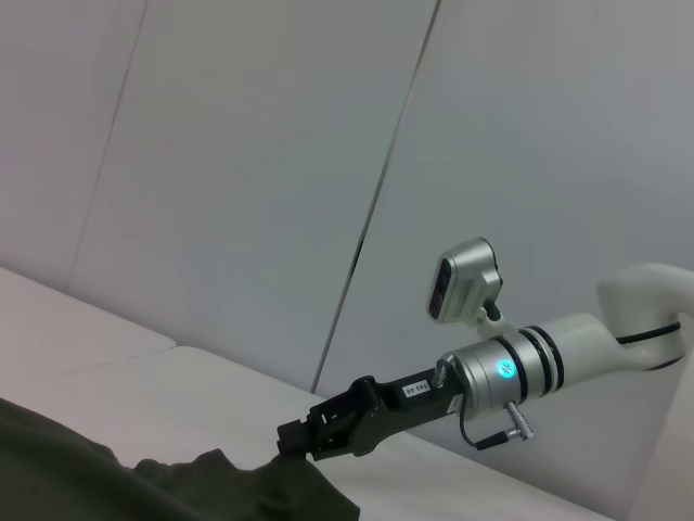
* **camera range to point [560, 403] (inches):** 30.0
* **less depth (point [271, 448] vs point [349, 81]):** point [271, 448]
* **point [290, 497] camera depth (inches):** 19.8
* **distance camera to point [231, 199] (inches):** 34.2
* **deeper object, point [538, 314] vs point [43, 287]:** point [43, 287]
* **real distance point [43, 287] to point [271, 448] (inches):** 19.3
